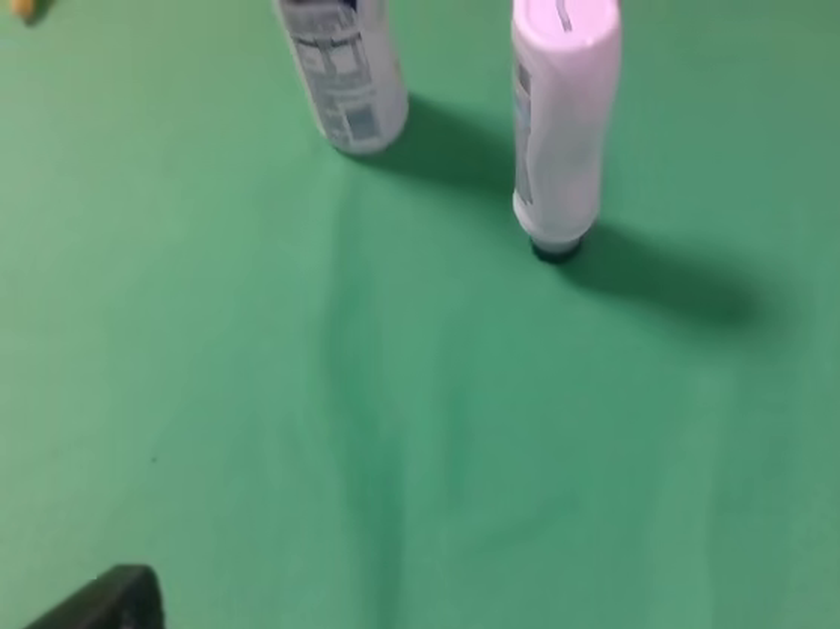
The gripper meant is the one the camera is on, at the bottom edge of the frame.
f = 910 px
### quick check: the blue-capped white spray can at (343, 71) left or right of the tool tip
Left.

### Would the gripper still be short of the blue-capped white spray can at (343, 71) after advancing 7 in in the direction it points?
Yes.

